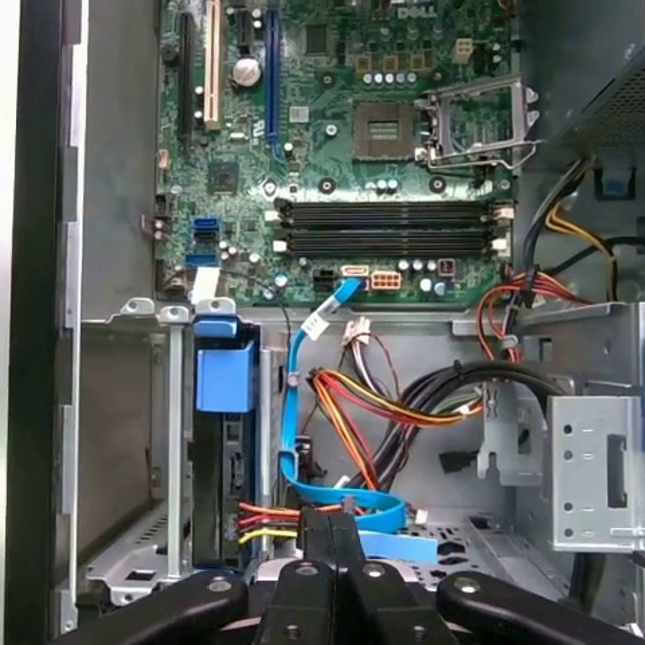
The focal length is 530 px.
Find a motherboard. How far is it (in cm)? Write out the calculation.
Pixel: (341, 140)
Opposite edges: (158, 149), (520, 154)
Size in pixels = √((520 - 158)² + (154 - 149)²) = 362 px
True size ≈ 24.4 cm
Depth = focal length × true size / size in pixels = 530 × 24.4 / 362 = 35.7 cm
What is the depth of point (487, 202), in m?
0.343
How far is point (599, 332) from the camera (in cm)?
23.6
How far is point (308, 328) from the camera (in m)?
0.312
